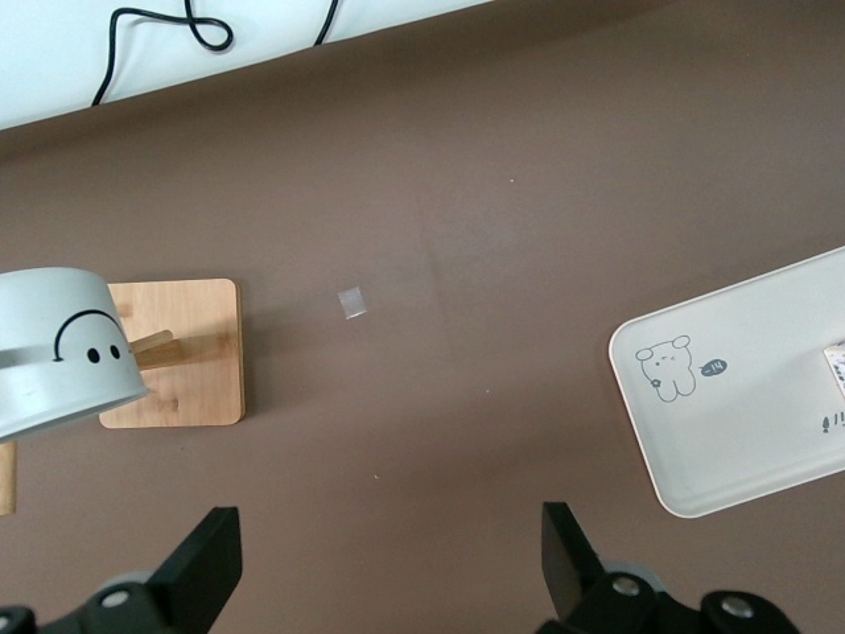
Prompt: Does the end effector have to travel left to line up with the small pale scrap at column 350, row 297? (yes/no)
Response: yes

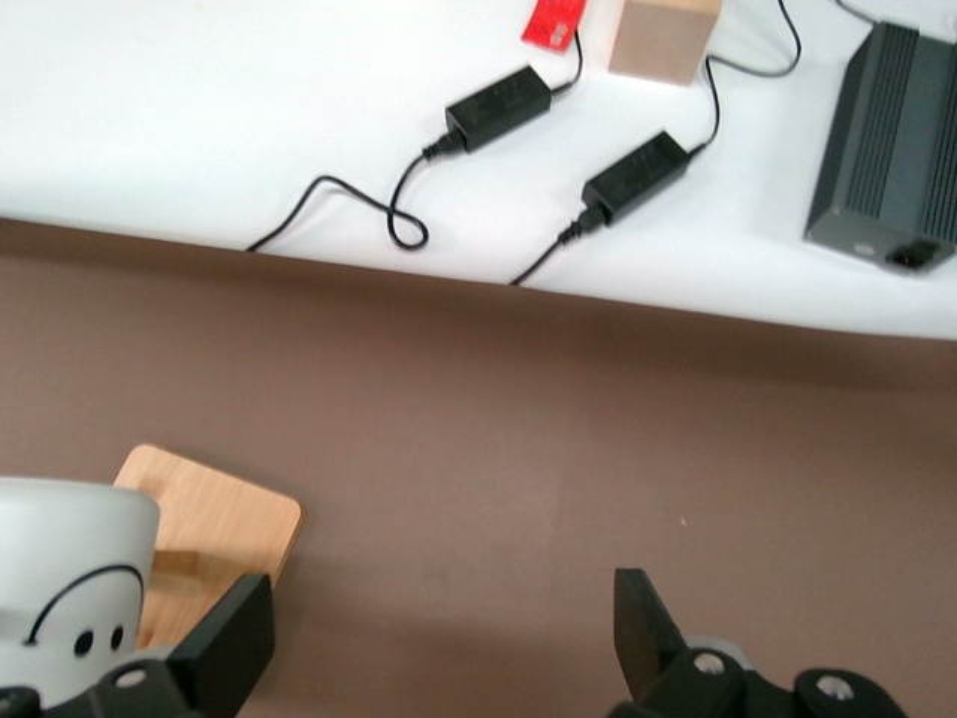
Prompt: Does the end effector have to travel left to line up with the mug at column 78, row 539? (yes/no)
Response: yes

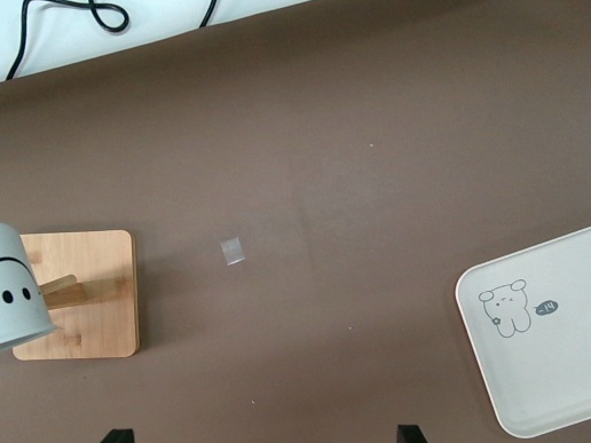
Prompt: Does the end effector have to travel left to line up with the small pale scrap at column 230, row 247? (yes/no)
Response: yes

